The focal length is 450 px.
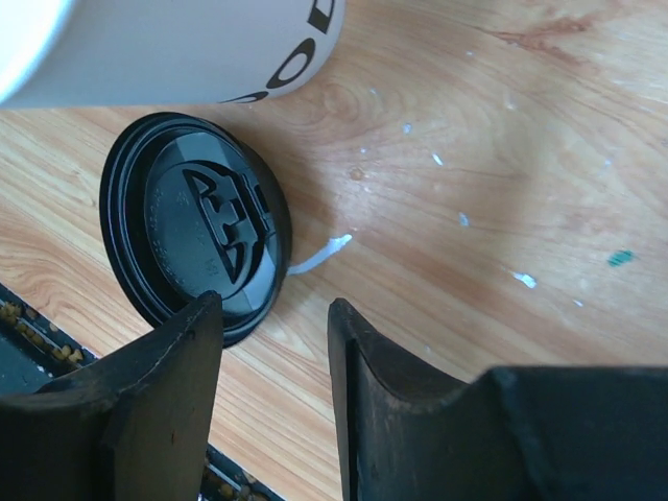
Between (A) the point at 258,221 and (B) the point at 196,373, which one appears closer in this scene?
(B) the point at 196,373

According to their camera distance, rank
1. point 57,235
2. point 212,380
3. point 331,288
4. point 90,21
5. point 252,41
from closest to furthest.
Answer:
1. point 90,21
2. point 252,41
3. point 212,380
4. point 331,288
5. point 57,235

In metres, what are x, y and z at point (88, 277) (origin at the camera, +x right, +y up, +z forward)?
(-0.126, -0.014, 0.219)

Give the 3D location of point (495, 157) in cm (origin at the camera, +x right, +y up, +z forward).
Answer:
(4.9, 2.9, 14.2)

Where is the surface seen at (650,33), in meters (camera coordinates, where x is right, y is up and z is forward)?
(0.082, 0.056, 0.123)

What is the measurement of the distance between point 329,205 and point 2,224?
0.660 feet

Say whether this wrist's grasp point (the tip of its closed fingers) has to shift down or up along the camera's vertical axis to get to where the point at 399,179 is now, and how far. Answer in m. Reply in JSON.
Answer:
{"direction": "up", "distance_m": 0.041}

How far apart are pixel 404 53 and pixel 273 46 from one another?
0.164 ft

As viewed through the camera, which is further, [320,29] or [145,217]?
[145,217]

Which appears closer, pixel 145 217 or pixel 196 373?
pixel 196 373

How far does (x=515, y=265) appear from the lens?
5.74 inches

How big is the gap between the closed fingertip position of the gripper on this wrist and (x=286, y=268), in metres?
0.02

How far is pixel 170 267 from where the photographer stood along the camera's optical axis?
0.617 feet

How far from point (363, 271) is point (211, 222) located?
0.204ft

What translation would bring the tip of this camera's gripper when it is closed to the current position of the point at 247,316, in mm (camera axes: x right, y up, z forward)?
(-14, -9, 28)

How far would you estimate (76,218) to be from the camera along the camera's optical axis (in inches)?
8.42

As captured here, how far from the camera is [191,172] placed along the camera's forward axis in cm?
17.0

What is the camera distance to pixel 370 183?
0.16 metres

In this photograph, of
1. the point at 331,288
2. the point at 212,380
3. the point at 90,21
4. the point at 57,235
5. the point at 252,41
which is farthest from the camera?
the point at 57,235

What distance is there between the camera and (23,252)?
0.23 m

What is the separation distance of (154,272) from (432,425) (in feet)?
0.55

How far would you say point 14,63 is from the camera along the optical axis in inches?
2.29

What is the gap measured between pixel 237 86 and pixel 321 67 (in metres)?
0.05

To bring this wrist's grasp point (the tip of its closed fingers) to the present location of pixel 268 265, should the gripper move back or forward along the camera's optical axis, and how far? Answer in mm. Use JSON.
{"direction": "forward", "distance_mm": 22}

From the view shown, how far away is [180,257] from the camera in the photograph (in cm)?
18.4

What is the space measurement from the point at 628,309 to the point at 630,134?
0.163 ft

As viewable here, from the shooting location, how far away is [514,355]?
0.15m
